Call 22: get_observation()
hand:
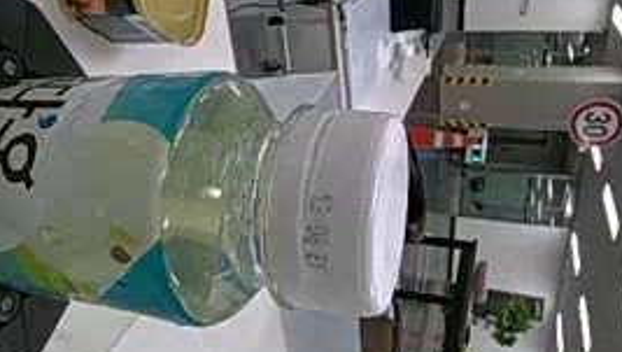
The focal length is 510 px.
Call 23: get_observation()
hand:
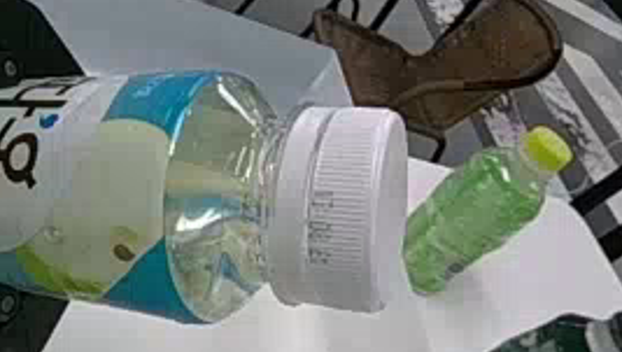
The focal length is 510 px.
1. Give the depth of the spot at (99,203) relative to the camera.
95 mm
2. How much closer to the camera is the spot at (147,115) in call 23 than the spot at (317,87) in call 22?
243 mm
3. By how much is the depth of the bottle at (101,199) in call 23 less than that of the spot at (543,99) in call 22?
7234 mm
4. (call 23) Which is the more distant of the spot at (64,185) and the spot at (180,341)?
the spot at (180,341)
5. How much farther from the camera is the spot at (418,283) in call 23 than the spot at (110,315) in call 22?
223 mm
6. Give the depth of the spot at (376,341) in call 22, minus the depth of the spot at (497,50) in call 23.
270 mm
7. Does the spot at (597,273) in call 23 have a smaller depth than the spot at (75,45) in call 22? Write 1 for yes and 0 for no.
0
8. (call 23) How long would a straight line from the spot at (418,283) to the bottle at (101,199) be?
329 mm
